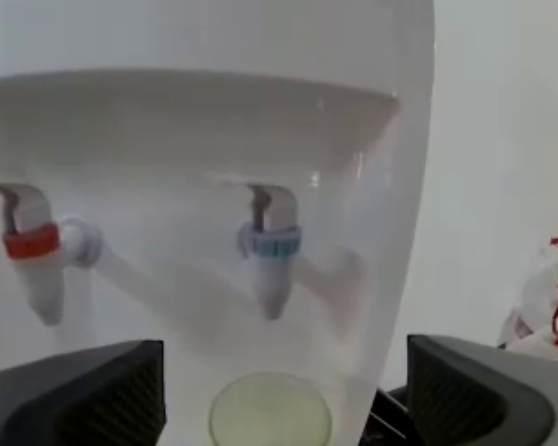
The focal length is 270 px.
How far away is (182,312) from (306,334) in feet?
0.308

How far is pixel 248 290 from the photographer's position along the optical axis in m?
0.185

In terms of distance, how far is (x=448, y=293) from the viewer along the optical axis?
0.608 metres

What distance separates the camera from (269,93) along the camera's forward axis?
5.10 inches

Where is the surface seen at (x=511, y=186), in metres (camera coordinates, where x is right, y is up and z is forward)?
(0.612, 0.087, 0.583)

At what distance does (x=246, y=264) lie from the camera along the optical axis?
0.584 ft

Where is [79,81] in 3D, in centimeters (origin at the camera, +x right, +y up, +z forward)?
(-9.5, 6.5, 10.3)

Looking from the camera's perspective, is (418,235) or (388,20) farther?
(418,235)

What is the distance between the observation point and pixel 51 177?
13.2cm

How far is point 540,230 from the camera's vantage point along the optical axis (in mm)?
683

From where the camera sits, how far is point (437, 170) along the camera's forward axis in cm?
50.1

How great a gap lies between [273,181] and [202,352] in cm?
13.7

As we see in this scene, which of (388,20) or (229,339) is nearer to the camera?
(388,20)

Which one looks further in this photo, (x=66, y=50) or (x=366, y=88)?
(x=366, y=88)

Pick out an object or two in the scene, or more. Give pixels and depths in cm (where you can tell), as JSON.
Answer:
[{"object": "blue tap", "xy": [271, 250], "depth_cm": 11.7}, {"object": "water dispenser", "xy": [180, 6]}, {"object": "cup", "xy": [271, 439]}, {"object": "red tap", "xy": [33, 250]}]

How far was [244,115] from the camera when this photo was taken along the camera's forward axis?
145 millimetres

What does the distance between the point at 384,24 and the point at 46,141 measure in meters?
0.194

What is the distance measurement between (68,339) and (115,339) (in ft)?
0.116
